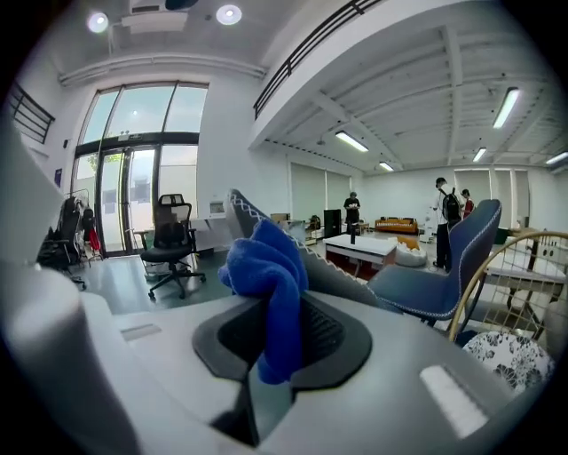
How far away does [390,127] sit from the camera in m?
2.07

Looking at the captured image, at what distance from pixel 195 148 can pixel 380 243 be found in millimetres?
3928

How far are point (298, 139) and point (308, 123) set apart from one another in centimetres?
75.9

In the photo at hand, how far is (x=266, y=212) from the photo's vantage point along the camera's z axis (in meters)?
3.36

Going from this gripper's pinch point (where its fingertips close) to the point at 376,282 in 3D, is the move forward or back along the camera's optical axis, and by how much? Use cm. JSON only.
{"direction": "forward", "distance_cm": 44.1}

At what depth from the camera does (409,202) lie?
12.717ft

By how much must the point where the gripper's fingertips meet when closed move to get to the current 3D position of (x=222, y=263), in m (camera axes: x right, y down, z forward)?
(-1.000, 0.560, 1.862)

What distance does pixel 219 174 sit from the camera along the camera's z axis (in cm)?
268.1

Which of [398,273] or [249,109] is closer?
[398,273]

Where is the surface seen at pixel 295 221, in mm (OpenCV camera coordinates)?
(218, -73, 3183)

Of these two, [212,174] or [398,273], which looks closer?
[398,273]

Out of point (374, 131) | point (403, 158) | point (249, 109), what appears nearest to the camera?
point (374, 131)

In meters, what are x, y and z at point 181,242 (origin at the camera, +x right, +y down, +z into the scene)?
(-1.321, 0.220, 1.443)

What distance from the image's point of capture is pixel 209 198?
2634 millimetres

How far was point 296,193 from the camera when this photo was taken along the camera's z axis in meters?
3.90

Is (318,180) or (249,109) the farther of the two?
(318,180)

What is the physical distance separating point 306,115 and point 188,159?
279.0 centimetres

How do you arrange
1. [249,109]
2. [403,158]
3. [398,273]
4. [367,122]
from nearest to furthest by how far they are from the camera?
[398,273] → [367,122] → [249,109] → [403,158]

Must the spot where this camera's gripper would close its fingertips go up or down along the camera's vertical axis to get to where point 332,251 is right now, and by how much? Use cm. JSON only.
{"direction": "down", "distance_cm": 20.8}

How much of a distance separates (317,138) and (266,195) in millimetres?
1929

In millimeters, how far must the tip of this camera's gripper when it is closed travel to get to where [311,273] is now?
44

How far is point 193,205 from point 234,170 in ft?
4.17

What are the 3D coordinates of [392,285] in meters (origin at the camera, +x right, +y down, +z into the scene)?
(0.491, 0.281, 0.491)

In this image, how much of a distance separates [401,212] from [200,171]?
6.50m

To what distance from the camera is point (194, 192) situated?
2.75 m

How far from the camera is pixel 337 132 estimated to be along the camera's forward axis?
219.4 centimetres

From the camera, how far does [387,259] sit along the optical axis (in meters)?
0.85
